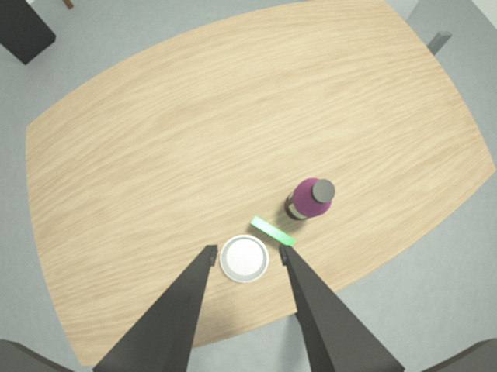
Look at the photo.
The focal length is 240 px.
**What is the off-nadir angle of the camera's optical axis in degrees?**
11°.

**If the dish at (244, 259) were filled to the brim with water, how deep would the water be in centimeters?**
2.4 cm.

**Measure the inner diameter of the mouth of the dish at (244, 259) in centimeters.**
8.4 cm.

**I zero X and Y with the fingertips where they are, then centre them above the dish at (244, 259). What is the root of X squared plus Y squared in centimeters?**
4.2 cm.

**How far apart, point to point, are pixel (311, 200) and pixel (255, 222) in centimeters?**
11.9 cm.

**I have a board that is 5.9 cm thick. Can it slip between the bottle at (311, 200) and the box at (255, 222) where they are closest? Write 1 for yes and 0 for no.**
0

